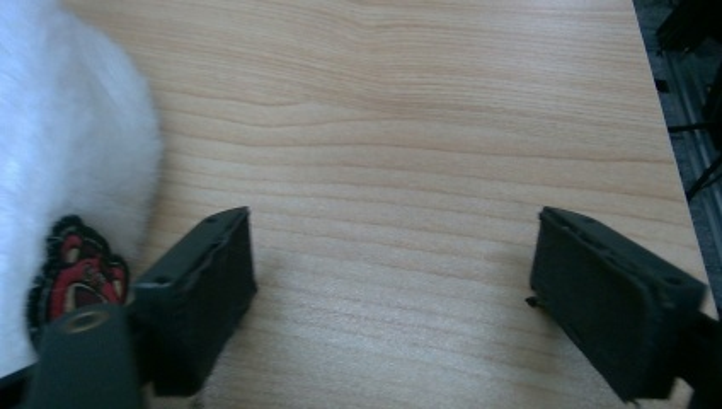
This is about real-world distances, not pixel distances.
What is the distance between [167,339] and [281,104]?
0.098 metres

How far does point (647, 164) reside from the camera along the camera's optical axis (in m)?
0.128

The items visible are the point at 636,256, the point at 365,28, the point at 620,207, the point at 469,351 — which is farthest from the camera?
the point at 365,28

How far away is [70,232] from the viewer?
91mm

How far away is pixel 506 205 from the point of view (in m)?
0.122

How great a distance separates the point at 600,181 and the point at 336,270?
0.094 meters

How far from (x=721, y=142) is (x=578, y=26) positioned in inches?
35.66

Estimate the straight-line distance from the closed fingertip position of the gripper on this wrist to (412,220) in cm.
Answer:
1.1

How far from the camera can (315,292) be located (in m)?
0.107

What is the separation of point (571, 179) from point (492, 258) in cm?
4.2

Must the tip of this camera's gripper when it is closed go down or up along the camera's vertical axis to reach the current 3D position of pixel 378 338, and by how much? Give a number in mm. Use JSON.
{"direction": "down", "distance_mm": 30}

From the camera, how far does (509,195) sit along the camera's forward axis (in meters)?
0.123

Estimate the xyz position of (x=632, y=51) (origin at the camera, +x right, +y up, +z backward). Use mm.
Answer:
(111, 62, -150)

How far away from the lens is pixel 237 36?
154mm

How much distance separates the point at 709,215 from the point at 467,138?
85.8 centimetres

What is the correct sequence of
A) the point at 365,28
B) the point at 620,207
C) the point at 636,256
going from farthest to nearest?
the point at 365,28
the point at 620,207
the point at 636,256

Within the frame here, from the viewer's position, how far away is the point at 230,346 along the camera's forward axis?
4.00 inches

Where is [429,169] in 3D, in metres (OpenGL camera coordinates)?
(0.024, 0.012, -0.127)

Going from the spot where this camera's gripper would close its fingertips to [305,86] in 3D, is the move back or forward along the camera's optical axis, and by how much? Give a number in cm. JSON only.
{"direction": "forward", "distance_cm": 3.1}

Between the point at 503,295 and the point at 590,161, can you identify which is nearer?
the point at 503,295

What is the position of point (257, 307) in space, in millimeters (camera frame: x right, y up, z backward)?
(-30, -30, -107)

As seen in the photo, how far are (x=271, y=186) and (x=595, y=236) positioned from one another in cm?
9.1

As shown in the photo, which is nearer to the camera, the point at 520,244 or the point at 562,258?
the point at 562,258

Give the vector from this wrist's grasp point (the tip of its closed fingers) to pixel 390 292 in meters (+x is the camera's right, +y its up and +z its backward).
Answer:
(0.000, -0.019, 0.005)

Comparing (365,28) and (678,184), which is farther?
(365,28)

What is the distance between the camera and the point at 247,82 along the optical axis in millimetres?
144

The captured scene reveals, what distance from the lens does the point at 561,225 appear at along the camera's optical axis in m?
0.080
